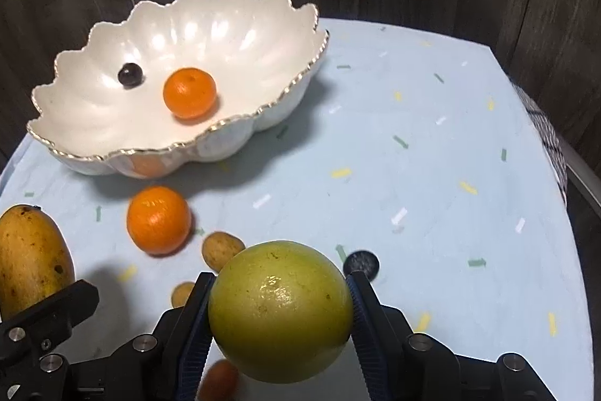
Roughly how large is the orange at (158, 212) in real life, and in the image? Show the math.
Real span ≈ 4.5 cm
Edge pixels: (158, 186), (158, 255)
Apparent span = 255 − 186 = 69 px
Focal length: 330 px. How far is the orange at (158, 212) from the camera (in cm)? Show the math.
Distance = focal length × real span / apparent span = 330 × 4.5 / 69 = 21.5 cm
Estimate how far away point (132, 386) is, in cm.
5.9
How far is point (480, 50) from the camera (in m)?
0.33
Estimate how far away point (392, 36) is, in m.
0.35
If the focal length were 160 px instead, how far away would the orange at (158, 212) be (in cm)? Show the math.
Distance = focal length × real span / apparent span = 160 × 4.5 / 69 = 10.4 cm
